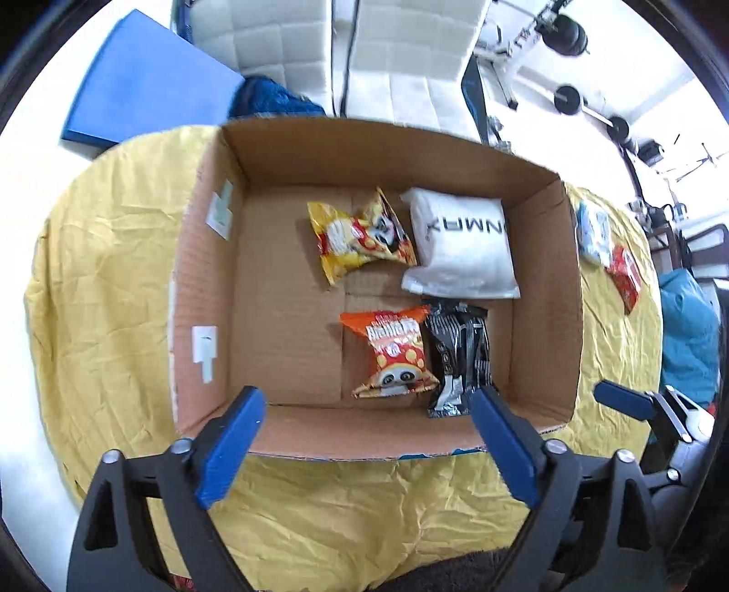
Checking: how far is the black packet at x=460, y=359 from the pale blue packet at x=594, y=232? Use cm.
Approx. 30.3 cm.
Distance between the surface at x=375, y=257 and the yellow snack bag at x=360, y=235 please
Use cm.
Approx. 2.6 cm.
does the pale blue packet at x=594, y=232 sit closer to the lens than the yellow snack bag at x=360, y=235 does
No.
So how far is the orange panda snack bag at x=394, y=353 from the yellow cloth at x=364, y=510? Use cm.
Approx. 19.4 cm.
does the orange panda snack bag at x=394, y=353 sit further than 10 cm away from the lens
Yes.
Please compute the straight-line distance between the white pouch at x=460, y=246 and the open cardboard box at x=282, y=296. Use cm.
Approx. 17.1 cm.
